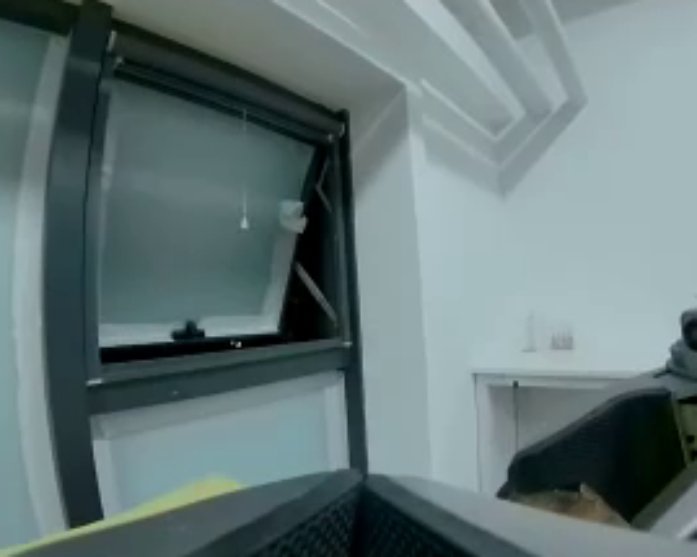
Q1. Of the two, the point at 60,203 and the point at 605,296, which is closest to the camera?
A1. the point at 60,203

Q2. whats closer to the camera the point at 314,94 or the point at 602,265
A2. the point at 314,94

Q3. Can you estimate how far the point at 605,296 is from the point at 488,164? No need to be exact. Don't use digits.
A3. eighty-three centimetres

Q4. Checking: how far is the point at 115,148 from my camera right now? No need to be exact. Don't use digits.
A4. ninety-three centimetres

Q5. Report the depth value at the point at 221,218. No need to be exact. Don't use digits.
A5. one hundred twenty-two centimetres

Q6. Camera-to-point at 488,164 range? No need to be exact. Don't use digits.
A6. one hundred eighty-one centimetres

